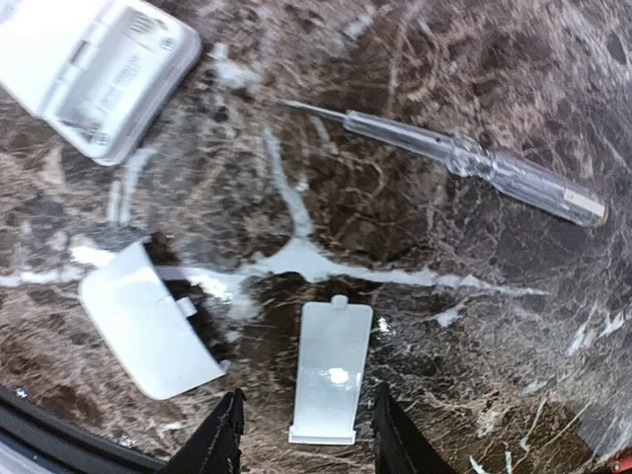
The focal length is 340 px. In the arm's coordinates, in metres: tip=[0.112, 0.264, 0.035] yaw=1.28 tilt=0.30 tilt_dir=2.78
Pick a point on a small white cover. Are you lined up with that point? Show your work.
Small white cover: at (337, 326)
Spot straight below the gripper: (306, 371)
Offset right in the image ≈ 0.011 m
Offset up in the image ≈ 0.018 m
Image right, in the arm's axes = (cos(yaw), sin(yaw)) = (cos(1.28), sin(1.28)) = (0.287, 0.958)
Image up, in the arm's axes = (-sin(yaw), cos(yaw)) = (-0.958, 0.287)
Move = offset right × image right + offset up × image up = 0.011 × (0.287, 0.958) + 0.018 × (-0.958, 0.287) = (-0.014, 0.016) m
Goal = tip + move = (0.112, 0.264) + (-0.014, 0.016) = (0.098, 0.280) m
Distance to move = √((-0.014)² + 0.016²) = 0.021 m
Lined up (within 0.02 m)? 0.021 ≥ 0.02, so no
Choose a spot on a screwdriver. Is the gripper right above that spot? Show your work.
Screwdriver: at (516, 177)
Spot straight below the gripper: (306, 371)
Offset right in the image ≈ 0.071 m
Offset up in the image ≈ 0.069 m
Image right, in the arm's axes = (cos(yaw), sin(yaw)) = (cos(1.28), sin(1.28)) = (0.287, 0.958)
Image up, in the arm's axes = (-sin(yaw), cos(yaw)) = (-0.958, 0.287)
Move = offset right × image right + offset up × image up = 0.071 × (0.287, 0.958) + 0.069 × (-0.958, 0.287) = (-0.046, 0.088) m
Goal = tip + move = (0.112, 0.264) + (-0.046, 0.088) = (0.066, 0.352) m
Distance to move = √((-0.046)² + 0.088²) = 0.099 m
Lined up (within 0.02 m)? 0.099 ≥ 0.02, so no
